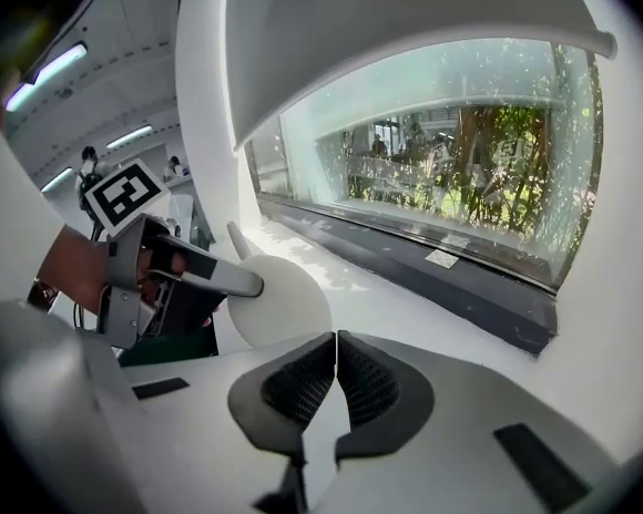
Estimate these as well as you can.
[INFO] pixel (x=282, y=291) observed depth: 176 millimetres
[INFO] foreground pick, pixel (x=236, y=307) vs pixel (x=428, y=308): pixel (x=236, y=307)
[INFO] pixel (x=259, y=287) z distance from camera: 169 millimetres
